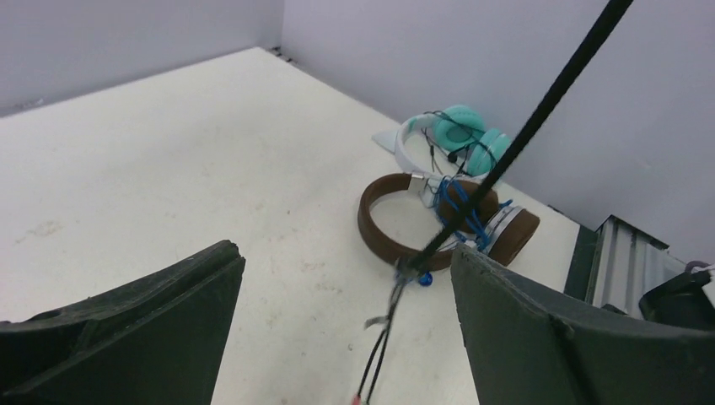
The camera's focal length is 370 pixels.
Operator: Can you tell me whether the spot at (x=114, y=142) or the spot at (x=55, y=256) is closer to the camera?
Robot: the spot at (x=55, y=256)
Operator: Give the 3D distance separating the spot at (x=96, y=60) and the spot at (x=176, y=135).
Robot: 16.8 cm
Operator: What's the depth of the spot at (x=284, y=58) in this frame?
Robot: 80.2 cm
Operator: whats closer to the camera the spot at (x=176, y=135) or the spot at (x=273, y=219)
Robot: the spot at (x=273, y=219)
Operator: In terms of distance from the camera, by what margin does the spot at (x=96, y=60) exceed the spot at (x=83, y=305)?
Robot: 44.2 cm
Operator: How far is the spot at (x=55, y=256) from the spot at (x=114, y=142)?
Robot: 18.6 cm
